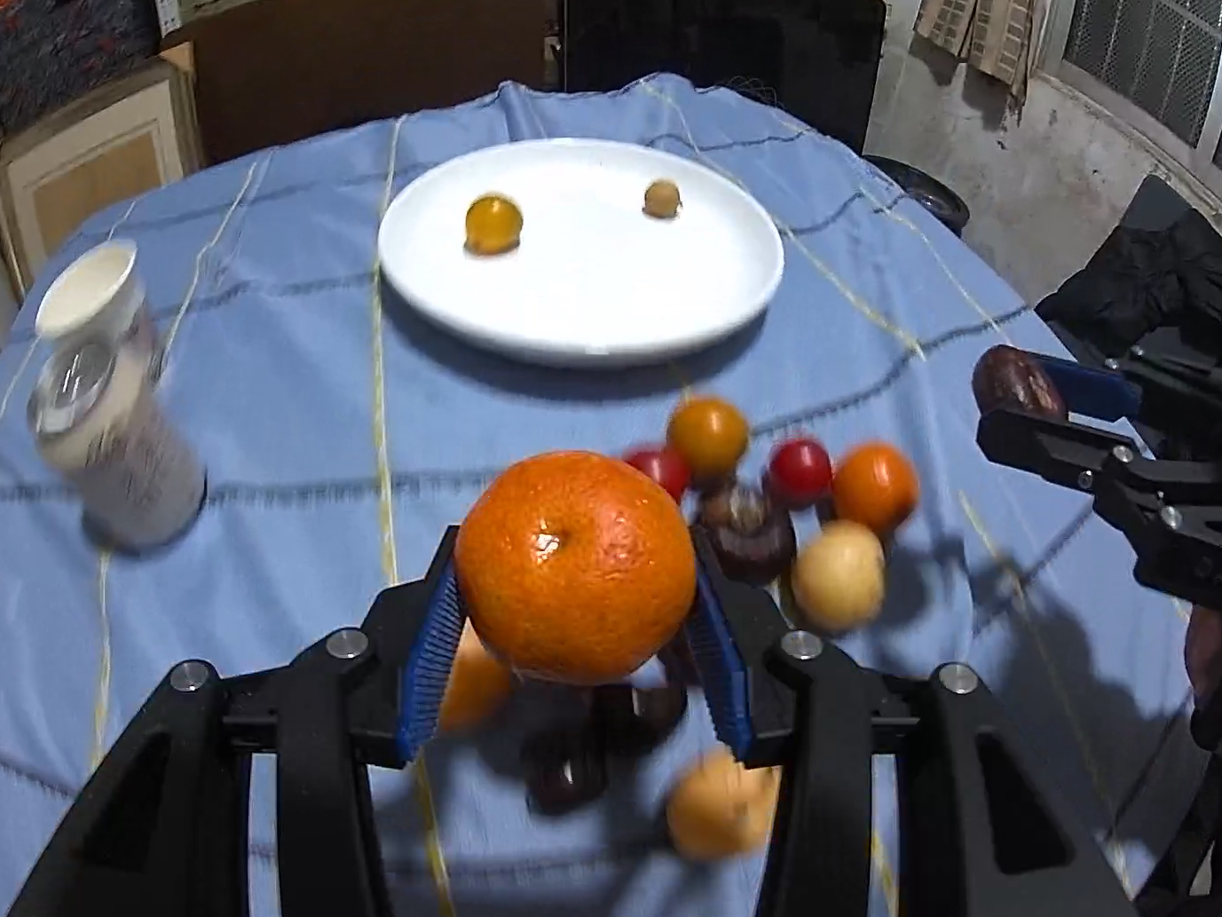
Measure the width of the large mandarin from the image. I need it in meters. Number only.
0.044
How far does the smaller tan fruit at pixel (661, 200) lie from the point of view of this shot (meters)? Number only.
0.375
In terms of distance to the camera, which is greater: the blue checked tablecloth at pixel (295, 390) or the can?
blue checked tablecloth
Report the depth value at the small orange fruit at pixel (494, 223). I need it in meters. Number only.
0.328
